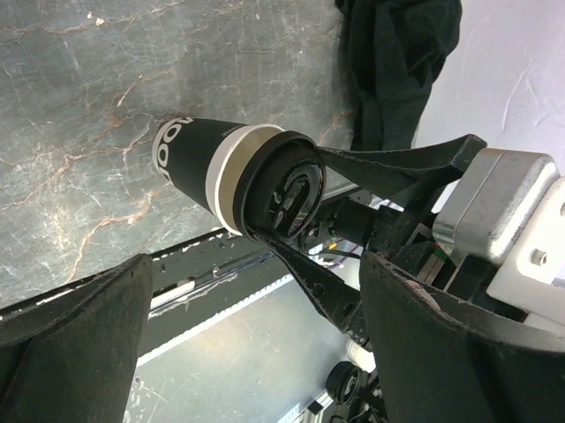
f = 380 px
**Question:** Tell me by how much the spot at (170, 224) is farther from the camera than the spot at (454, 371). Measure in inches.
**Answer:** 12.0 inches

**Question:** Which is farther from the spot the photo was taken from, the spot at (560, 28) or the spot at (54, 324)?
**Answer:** the spot at (560, 28)

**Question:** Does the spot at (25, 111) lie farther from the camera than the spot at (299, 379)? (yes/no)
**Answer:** no

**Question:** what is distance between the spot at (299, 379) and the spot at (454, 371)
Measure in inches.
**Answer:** 28.8 inches

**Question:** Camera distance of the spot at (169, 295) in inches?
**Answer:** 16.2 inches

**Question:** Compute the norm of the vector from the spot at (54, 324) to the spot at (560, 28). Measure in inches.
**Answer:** 31.7 inches

